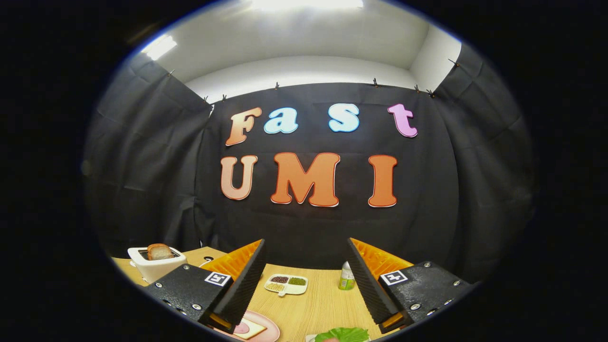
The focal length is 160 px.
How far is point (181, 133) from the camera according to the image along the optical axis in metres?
0.920

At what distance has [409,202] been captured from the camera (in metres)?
0.670

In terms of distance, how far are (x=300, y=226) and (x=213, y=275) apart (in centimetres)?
75.8

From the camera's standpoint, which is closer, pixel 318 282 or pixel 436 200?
pixel 318 282

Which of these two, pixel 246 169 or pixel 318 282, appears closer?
pixel 318 282

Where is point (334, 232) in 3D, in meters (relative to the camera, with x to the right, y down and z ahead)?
(0.131, 0.323, 0.735)

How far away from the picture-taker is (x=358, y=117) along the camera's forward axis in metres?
0.817

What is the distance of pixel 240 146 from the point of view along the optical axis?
994 mm

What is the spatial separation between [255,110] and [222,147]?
1.365 feet

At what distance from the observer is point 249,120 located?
3.371 feet

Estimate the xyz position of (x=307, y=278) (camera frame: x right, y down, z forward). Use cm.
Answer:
(-0.5, 50.5, 54.2)

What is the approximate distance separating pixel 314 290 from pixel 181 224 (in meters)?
1.048

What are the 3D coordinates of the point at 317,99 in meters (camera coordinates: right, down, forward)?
(0.058, -0.589, 0.912)

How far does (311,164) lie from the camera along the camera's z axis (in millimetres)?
829

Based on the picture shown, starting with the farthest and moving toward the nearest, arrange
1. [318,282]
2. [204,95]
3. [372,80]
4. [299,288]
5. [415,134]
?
[204,95], [372,80], [415,134], [318,282], [299,288]

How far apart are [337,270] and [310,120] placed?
0.964 metres

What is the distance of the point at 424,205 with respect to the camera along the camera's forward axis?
0.643 meters

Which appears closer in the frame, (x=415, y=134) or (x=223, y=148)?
(x=415, y=134)

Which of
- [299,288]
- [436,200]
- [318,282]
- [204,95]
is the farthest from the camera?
[204,95]

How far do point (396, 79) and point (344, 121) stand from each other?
794 mm

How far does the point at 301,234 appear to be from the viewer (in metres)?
0.772

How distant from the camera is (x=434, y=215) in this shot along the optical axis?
2.021ft

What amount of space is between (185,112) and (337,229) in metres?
1.571
